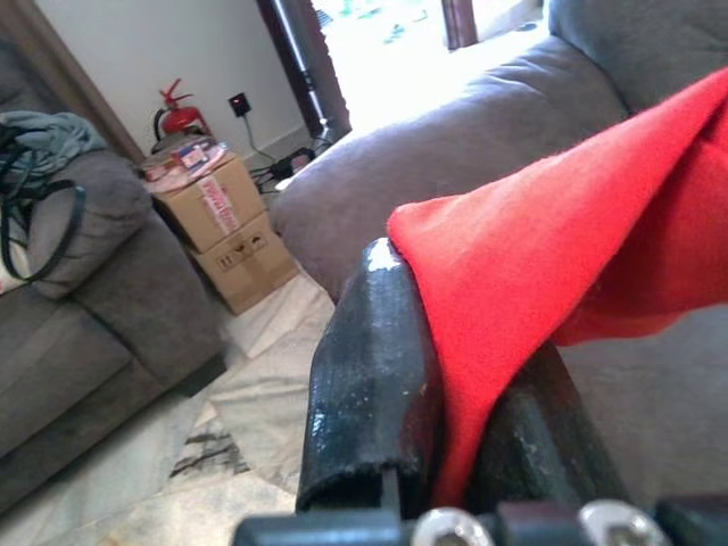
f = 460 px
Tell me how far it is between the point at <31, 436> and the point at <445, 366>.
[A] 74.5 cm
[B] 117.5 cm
[B] 117.5 cm
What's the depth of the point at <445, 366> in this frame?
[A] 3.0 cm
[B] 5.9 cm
[B] 5.9 cm
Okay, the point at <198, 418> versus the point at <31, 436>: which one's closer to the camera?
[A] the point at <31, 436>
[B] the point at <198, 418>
[A] the point at <31, 436>
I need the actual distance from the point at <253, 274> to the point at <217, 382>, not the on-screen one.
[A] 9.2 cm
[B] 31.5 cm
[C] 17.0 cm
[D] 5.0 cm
[B] 31.5 cm
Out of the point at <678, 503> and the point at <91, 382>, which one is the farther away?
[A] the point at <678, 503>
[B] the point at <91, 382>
[B] the point at <91, 382>
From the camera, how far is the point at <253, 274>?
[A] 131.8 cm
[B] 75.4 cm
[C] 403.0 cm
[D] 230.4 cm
[A] 131.8 cm
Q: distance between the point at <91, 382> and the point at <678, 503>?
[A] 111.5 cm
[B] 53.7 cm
[A] 111.5 cm
